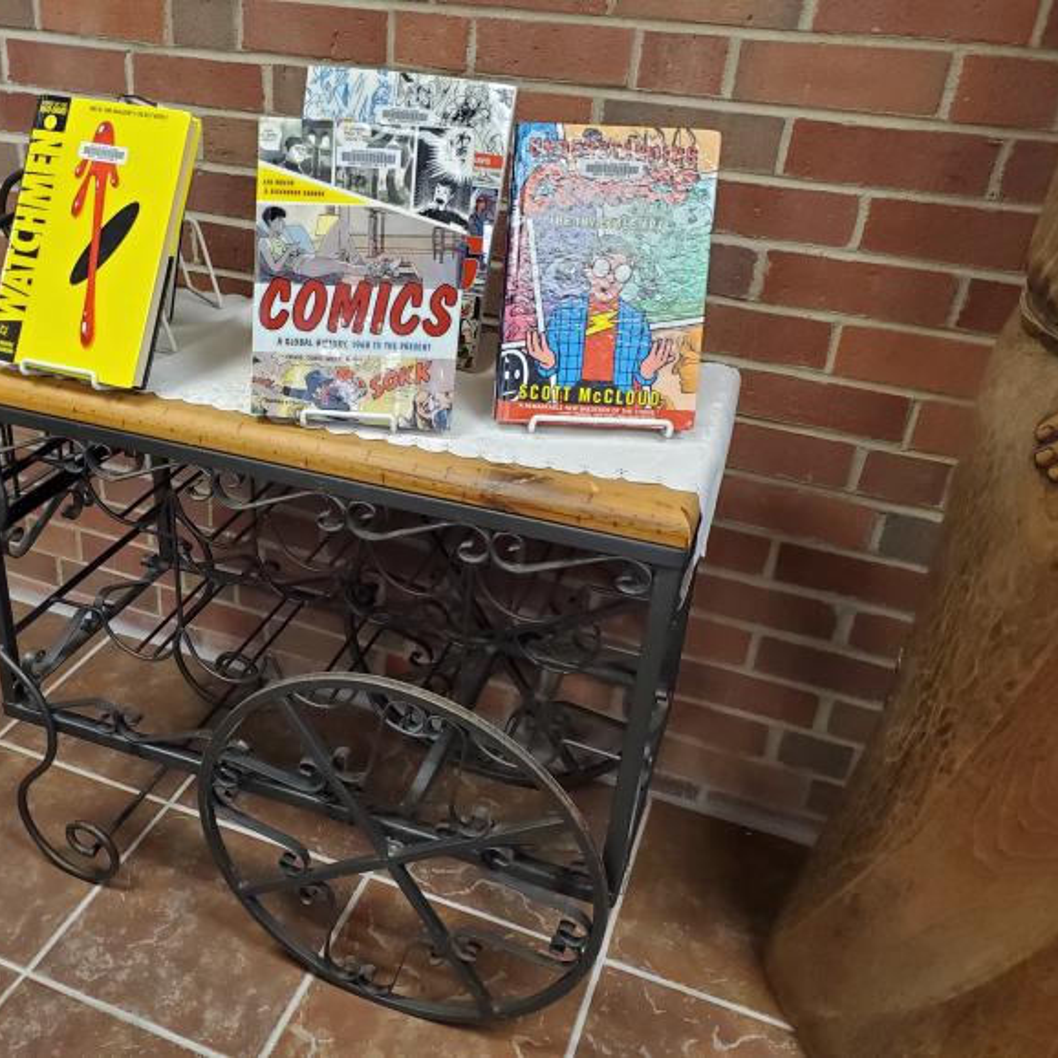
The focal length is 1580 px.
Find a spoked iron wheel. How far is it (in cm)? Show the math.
Location: (401, 846)
Edges: (215, 733), (588, 967)
Size in the image = sqrt((588 - 215)^2 + (967 - 733)^2) = 440 px
Real size: about 43.6 cm
Depth = focal length * real size / size in the image = 1580 * 43.6 / 440 = 156.6 cm
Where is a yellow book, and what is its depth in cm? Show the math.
Location: (92, 238)
Edges: (59, 374), (129, 103)
Size in the image = sqrt((129 - 59)^2 + (374 - 103)^2) = 280 px
Real size: about 24.4 cm
Depth = focal length * real size / size in the image = 1580 * 24.4 / 280 = 137.7 cm
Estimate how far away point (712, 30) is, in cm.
143.9
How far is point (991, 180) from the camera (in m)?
1.403
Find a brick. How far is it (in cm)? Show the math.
Location: (841, 75)
Edges: (738, 70), (943, 83)
Size in the image = sqrt((943 - 738)^2 + (83 - 70)^2) = 205 px
Real size: about 18.3 cm
Depth = focal length * real size / size in the image = 1580 * 18.3 / 205 = 141.0 cm
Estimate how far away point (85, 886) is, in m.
1.666
